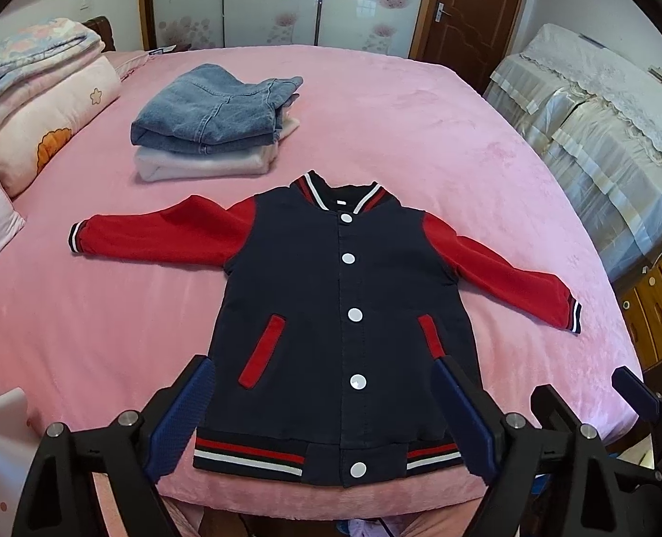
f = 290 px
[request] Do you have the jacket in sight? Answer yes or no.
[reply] Yes
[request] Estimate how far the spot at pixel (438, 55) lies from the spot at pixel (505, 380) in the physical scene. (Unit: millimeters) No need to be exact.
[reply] 3004 millimeters
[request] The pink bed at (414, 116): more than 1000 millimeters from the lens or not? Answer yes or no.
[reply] No
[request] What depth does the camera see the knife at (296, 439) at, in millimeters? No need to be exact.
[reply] I can't answer that: there isn't a knife in the photo.
